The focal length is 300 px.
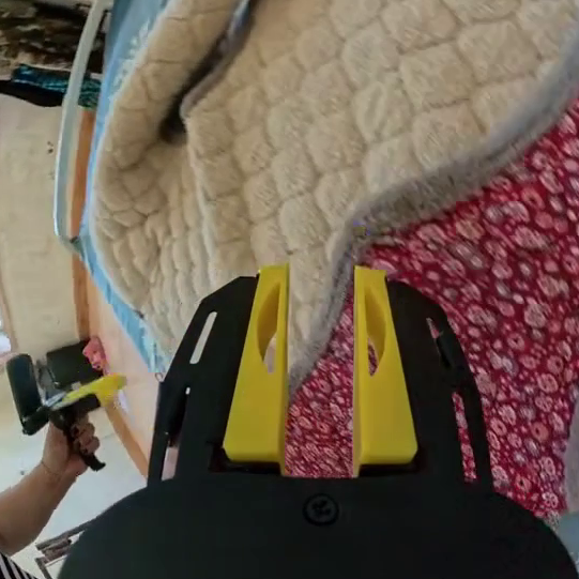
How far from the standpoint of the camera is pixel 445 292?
0.593 ft

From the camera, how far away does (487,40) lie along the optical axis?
0.122 metres

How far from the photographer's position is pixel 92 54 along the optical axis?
104.4 centimetres

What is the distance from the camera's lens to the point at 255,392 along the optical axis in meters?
0.074

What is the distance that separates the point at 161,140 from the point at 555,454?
1.631 ft

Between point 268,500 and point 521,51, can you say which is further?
point 521,51

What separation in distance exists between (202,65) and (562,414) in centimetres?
43.5

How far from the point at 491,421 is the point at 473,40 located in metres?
0.263

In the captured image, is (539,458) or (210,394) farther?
(539,458)

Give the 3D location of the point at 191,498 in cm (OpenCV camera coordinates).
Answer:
(-2.0, 3.9, 4.8)

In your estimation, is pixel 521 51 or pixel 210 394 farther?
pixel 521 51

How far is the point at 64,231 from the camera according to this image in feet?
2.104

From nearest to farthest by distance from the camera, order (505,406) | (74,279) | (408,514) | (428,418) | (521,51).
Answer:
1. (408,514)
2. (428,418)
3. (521,51)
4. (505,406)
5. (74,279)

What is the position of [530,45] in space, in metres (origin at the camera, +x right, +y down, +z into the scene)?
(0.142, -0.149, 0.105)

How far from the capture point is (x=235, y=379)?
7.7cm

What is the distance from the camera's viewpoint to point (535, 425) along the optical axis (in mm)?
152

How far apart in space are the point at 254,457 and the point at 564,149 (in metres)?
0.209

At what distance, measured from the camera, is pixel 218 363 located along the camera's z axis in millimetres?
81

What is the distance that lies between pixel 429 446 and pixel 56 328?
3.574 m

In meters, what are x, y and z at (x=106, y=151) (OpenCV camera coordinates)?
(-0.224, -0.161, 0.306)

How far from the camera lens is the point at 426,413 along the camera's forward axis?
65mm

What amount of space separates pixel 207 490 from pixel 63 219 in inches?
32.37

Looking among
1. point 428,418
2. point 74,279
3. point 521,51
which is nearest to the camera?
point 428,418
